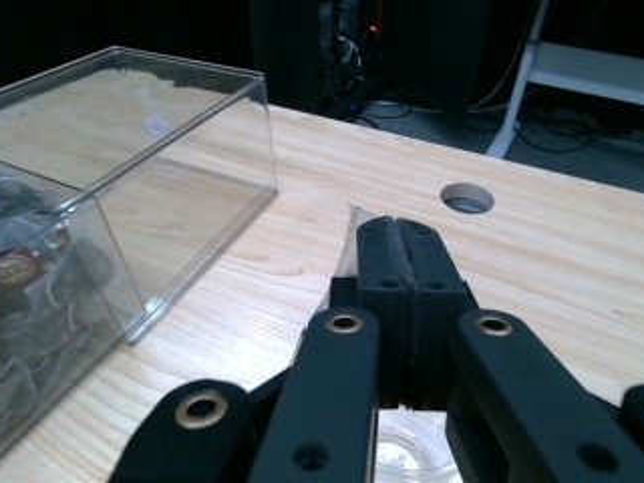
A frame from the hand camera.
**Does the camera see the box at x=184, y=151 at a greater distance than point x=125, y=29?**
no

